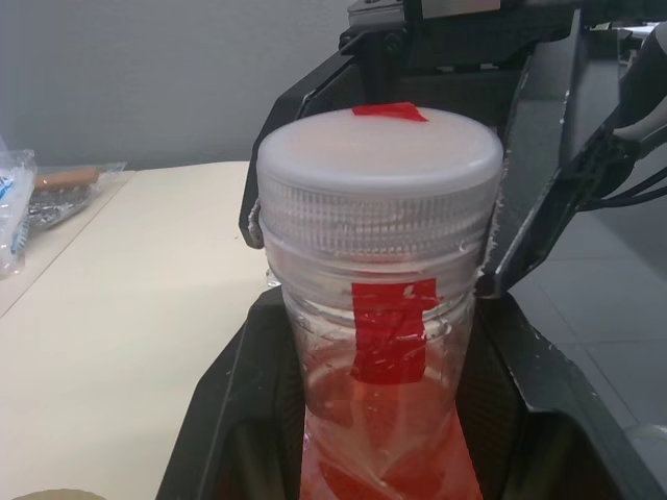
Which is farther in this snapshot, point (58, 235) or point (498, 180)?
point (58, 235)

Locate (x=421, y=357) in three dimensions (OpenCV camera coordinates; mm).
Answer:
(13, 16, 61)

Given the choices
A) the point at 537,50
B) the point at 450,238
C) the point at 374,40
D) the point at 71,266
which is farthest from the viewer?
the point at 71,266

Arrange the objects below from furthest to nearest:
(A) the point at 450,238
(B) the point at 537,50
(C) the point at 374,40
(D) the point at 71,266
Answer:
1. (D) the point at 71,266
2. (C) the point at 374,40
3. (B) the point at 537,50
4. (A) the point at 450,238

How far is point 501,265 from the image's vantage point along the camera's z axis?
0.060 m

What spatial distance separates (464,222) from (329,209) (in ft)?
0.059

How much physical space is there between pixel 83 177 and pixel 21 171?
0.120m

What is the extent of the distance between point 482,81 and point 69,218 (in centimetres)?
53.4

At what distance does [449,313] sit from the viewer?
2.37 inches

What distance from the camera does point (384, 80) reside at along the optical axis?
0.383 ft

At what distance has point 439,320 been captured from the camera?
0.059 metres

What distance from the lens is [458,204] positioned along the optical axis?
0.173ft

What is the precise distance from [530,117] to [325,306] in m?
0.049

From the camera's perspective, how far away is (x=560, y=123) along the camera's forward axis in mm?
69

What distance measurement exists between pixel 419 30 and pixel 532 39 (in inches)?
1.12

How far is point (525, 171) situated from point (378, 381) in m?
0.040

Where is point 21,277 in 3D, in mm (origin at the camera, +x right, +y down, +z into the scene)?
(-300, 27, 392)

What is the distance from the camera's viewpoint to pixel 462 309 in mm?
61

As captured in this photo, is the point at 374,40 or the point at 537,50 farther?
the point at 374,40

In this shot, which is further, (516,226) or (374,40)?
(374,40)

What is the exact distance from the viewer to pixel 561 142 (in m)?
0.067

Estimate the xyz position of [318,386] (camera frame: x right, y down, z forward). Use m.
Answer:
(-0.002, 0.023, 0.070)

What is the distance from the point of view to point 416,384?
64mm
